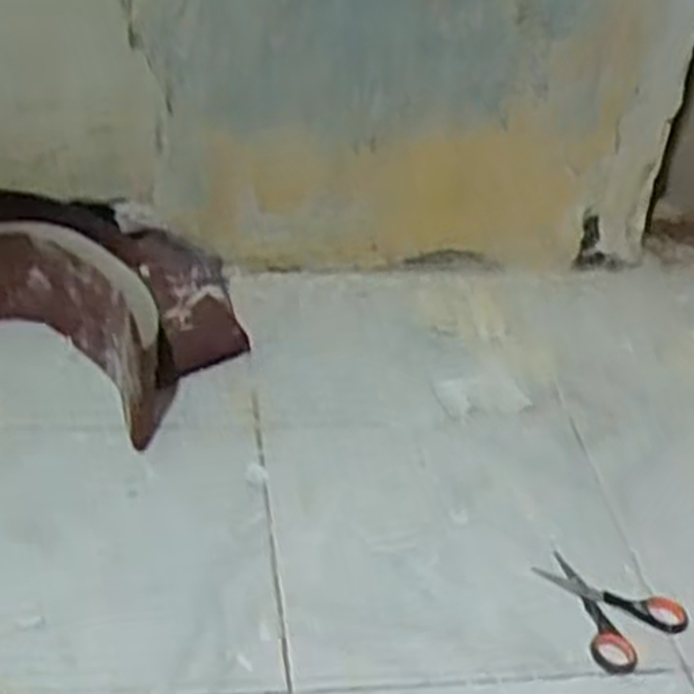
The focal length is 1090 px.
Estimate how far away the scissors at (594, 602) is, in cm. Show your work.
Opposite edges: (552, 552), (638, 664)
Actual size across the view ~ 11.0 cm
Size in pixels = sqrt((638 - 552)**2 + (664 - 552)**2) = 141 px
Distance = focal length * actual size / size in pixels = 1090 * 11.0 / 141 = 85.0 cm
